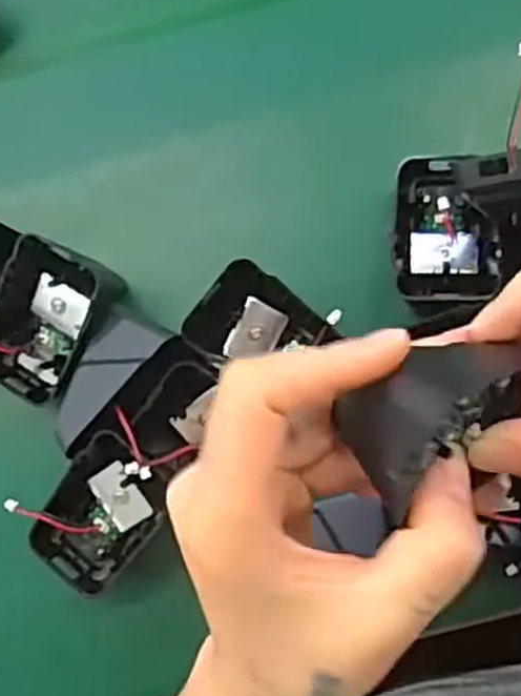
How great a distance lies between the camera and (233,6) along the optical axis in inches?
15.74

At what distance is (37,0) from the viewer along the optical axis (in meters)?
0.415

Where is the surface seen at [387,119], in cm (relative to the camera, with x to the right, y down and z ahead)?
(6.4, -11.3, 39.9)

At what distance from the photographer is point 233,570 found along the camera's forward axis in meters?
0.217

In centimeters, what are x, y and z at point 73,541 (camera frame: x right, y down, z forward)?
(-8.3, 8.7, 36.6)

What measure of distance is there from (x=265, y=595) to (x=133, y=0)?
30.8 cm

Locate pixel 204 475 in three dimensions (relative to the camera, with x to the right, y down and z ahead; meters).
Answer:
(-0.014, 0.034, 0.216)

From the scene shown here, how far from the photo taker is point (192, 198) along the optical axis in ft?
1.280

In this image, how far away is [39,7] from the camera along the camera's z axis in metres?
0.415

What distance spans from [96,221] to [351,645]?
24.0cm

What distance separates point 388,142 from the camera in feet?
1.308

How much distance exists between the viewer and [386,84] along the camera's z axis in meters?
0.399

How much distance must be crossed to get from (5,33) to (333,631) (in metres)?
0.340

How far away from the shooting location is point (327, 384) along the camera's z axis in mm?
210

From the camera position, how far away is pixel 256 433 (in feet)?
0.690
